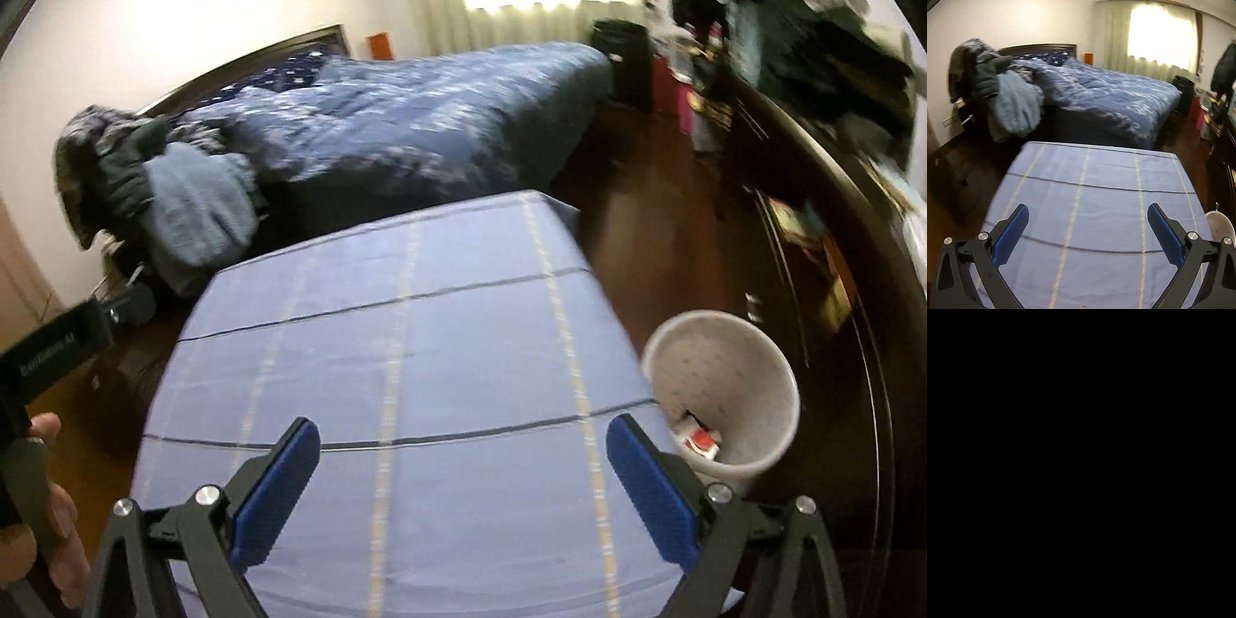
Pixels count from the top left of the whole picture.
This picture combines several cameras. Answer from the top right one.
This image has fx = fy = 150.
* **camera range to the spot at (1189, 204):** 306mm
* **Distance (the dark suitcase @ (1183, 95), the blue quilt @ (1108, 95)):** 2234mm
* **distance camera to the blue quilt @ (1108, 95):** 782mm
* **the dark suitcase @ (1183, 95) depth beyond the spot at (988, 146):** 648mm
* **the spot at (1103, 200) depth:** 334mm
* **camera depth of the spot at (1038, 64):** 811mm
* **camera range to the spot at (1004, 199):** 324mm
